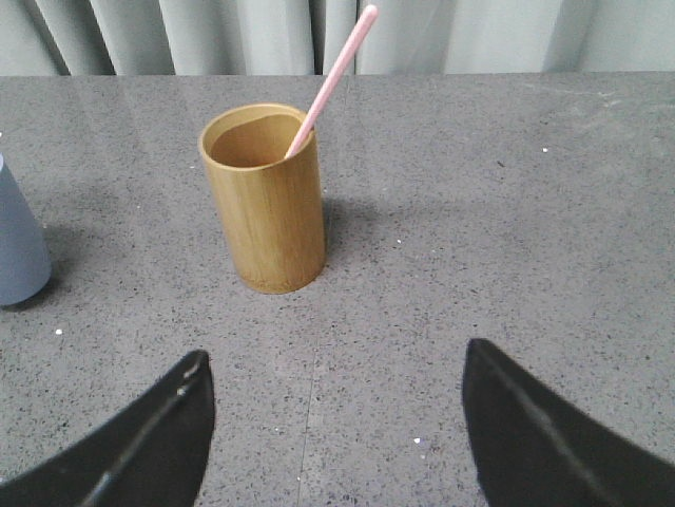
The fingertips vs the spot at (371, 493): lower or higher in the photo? Higher
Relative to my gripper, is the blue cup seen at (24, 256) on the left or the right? Left
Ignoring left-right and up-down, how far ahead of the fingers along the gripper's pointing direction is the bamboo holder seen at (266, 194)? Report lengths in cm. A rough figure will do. 24 cm
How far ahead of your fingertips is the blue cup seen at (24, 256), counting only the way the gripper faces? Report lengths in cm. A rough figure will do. 27 cm
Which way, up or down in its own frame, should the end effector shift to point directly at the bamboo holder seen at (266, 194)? Down
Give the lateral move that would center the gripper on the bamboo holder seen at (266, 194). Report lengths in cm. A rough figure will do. Left 5 cm
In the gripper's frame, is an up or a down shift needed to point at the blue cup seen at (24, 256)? Down
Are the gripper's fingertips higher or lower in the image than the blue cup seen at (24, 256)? Lower
